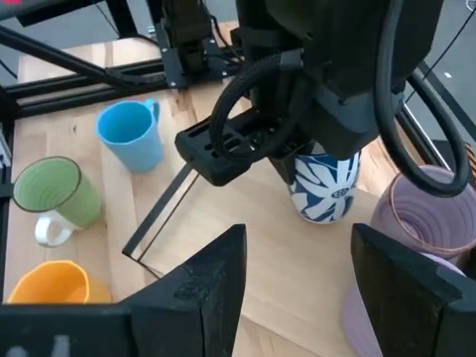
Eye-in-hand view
**Question:** Gust hitting the lilac mug at (434,223) on its outward-facing side: would it move left or right in the photo? Return JSON.
**Answer:** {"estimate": "left"}

**Question:** To list the orange mug at (58,283) ahead of the lilac mug at (434,223) when naming things across the image from one edge to the other, which edge, left or right, do you begin at? Return JSON.
**Answer:** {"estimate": "left"}

**Question:** To crop the lilac mug at (434,223) out of the photo while keeping the orange mug at (58,283), which edge should you trim from: bottom or top? Return JSON.
**Answer:** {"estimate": "top"}

